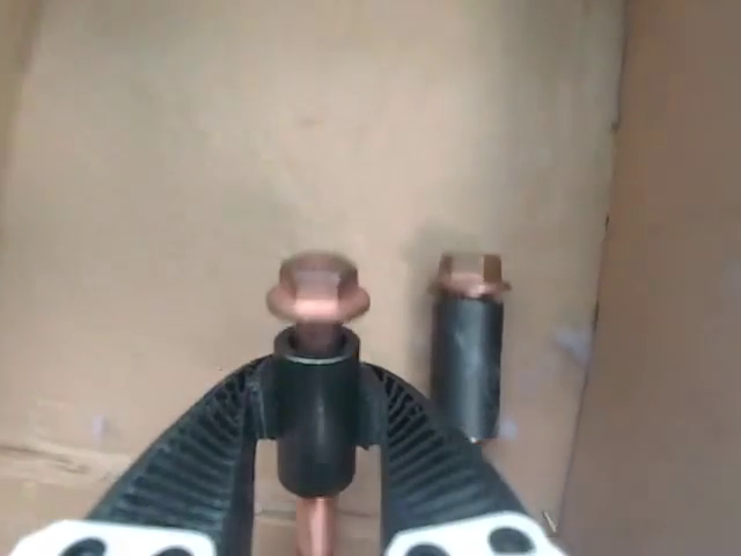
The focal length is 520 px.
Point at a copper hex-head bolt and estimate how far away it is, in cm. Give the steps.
Position in the image: (467, 275)
Edge pixels: (437, 273), (502, 277)
Size in pixels = √((502 - 437)² + (277 - 273)²) = 65 px
Actual size ≈ 1.8 cm
Distance from the camera = focal length · actual size / size in pixels = 520 · 1.8 / 65 = 14.4 cm
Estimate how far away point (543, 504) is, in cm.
14.8
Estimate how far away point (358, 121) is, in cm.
16.1
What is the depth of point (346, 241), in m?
0.159
